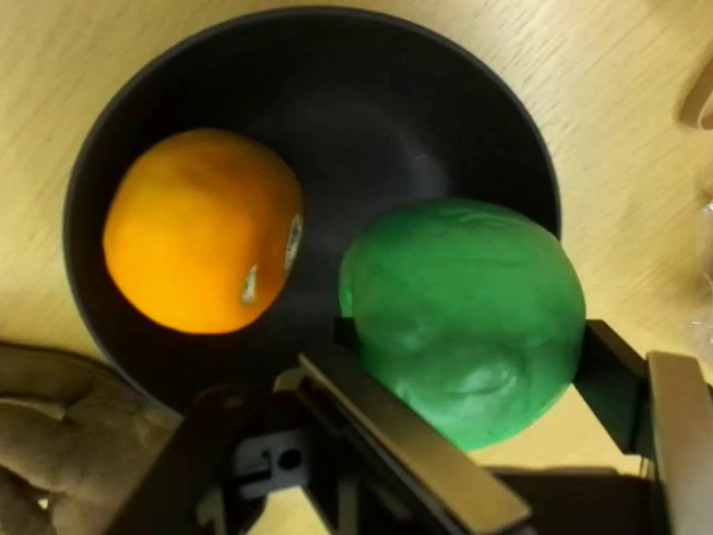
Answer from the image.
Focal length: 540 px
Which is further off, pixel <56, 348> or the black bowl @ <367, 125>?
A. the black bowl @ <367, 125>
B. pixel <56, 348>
B
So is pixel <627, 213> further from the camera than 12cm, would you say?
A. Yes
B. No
A
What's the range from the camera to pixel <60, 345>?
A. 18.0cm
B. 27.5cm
B
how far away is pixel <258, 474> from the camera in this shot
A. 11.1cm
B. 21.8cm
A
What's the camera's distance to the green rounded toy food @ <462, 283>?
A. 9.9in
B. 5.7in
B
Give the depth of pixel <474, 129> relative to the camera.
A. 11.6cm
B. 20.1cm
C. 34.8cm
B
